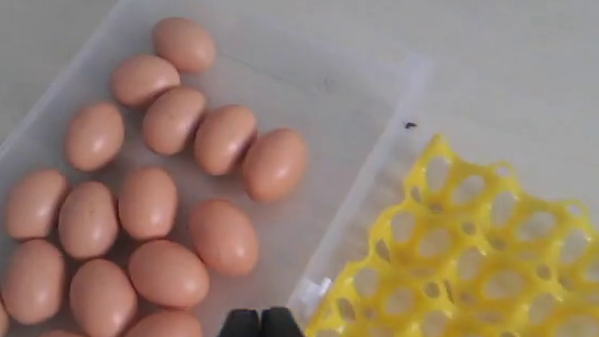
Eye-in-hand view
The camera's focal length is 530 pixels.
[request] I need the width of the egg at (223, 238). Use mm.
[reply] ~42 mm
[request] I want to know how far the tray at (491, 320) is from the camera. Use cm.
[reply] ~32.7 cm
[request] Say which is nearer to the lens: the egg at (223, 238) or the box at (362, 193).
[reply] the egg
